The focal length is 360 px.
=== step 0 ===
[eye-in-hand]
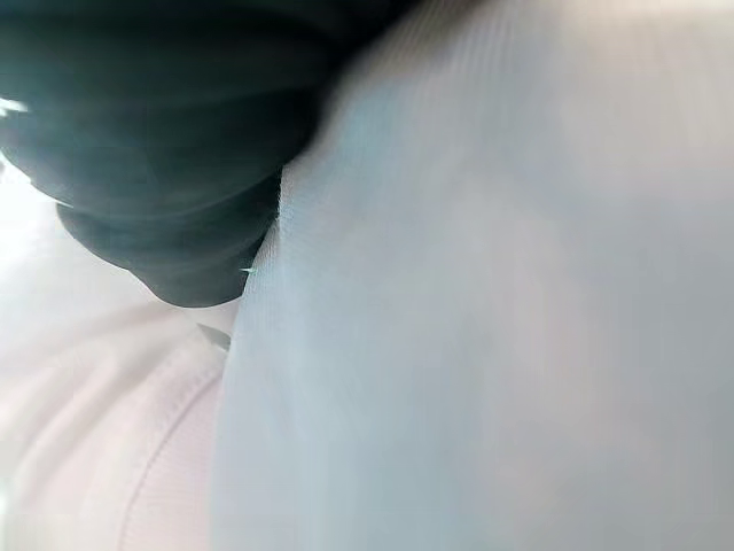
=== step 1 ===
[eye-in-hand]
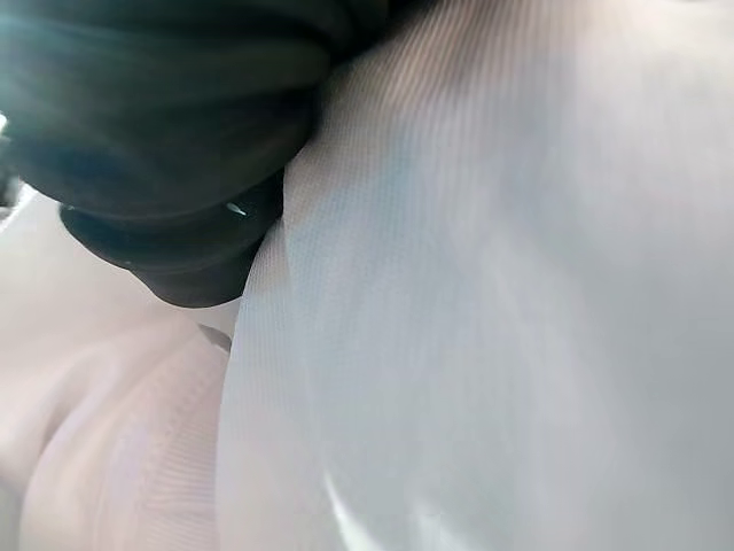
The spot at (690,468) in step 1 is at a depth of 5.9 cm.
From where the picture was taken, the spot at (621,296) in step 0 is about 7.0 cm away.
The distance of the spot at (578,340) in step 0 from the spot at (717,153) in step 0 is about 3.8 cm.
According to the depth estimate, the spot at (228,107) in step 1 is 6.5 cm from the camera.
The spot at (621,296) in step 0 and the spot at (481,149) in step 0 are 4.1 cm apart.
